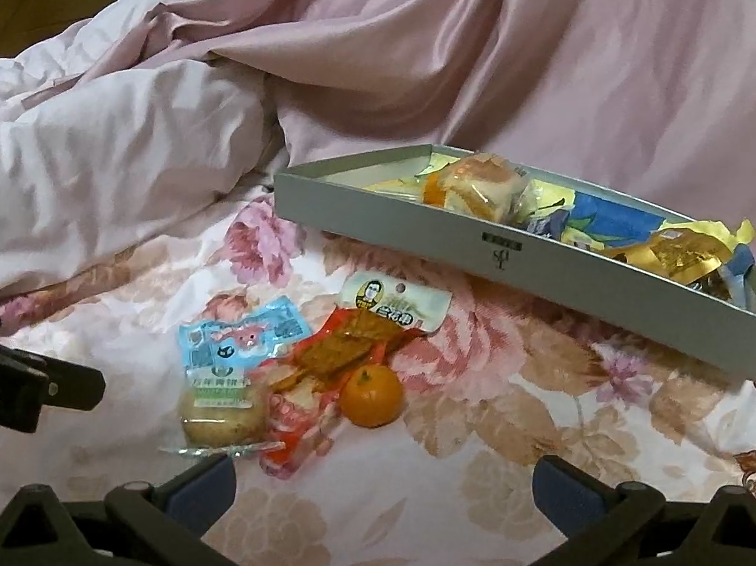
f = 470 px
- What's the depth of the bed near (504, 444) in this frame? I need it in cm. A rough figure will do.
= 25
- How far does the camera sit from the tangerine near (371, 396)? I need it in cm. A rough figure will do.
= 25
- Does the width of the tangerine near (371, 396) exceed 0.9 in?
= Yep
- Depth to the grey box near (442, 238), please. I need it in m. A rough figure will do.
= 0.26
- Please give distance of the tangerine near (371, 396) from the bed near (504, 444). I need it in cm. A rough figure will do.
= 8
